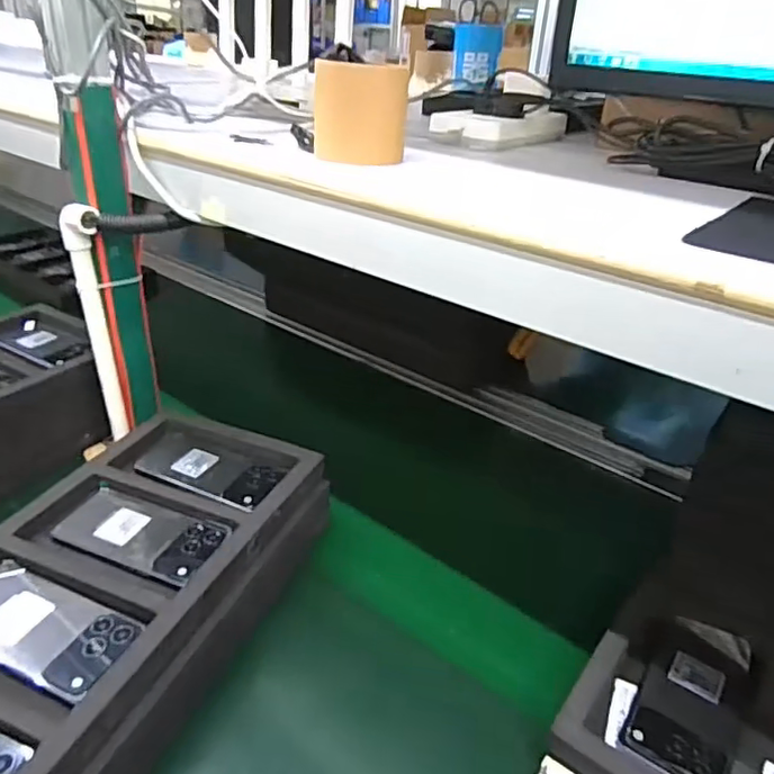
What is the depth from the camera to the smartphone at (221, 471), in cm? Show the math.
Edge pixels: (145, 452), (274, 489)
Actual size parallel to the image plane ≈ 13.8 cm
Apparent size = √((274 - 145)² + (489 - 452)²) = 134 px
Focal length ≈ 630 px
Distance from the camera = focal length · actual size / apparent size = 630 · 13.8 / 134 = 64.9 cm
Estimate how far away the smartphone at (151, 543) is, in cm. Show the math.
Edge pixels: (70, 513), (209, 559)
Actual size parallel to the image plane ≈ 13.3 cm
Apparent size = √((209 - 70)² + (559 - 513)²) = 146 px
Distance from the camera = focal length · actual size / apparent size = 630 · 13.3 / 146 = 57.4 cm
